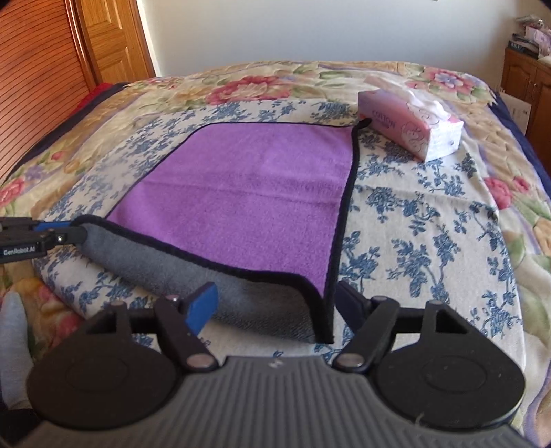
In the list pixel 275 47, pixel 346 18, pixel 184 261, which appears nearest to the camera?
pixel 184 261

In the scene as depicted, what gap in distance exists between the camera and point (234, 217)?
25.5 cm

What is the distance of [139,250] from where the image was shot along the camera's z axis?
0.21 meters

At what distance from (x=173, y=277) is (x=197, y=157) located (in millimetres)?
217

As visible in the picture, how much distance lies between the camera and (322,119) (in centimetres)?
41.6

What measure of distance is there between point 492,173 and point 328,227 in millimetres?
329

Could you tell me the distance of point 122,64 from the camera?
4.241 ft

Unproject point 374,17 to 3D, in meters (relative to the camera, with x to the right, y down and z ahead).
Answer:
(0.570, -1.208, 1.025)

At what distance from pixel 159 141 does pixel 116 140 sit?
22.6cm

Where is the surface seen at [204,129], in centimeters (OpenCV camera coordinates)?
(-13.3, -17.7, 43.2)

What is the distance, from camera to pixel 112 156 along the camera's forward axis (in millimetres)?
434

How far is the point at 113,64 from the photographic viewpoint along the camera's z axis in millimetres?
1212

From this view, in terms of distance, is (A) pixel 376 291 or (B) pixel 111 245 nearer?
(A) pixel 376 291

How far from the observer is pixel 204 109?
0.52 metres

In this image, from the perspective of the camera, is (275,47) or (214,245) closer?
(214,245)

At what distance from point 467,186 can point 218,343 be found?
0.33 metres

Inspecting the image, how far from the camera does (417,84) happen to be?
58.5cm
